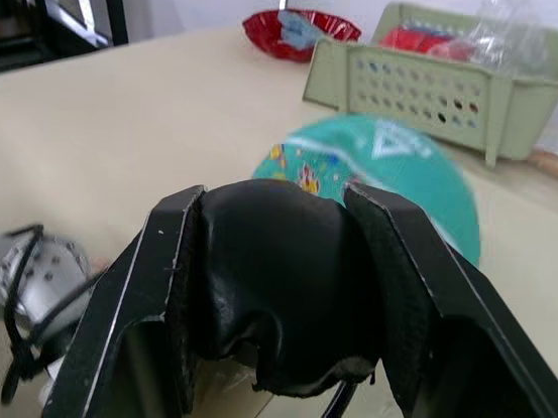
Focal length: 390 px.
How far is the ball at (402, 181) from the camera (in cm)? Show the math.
Actual size ≈ 13.8 cm
Opposite edges: (288, 135), (477, 211)
Size in pixels = √((477 − 288)² + (211 − 135)²) = 204 px
Distance = focal length × actual size / size in pixels = 390 × 13.8 / 204 = 26.4 cm
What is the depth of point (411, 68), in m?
0.494
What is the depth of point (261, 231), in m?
0.075
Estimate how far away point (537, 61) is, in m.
0.461
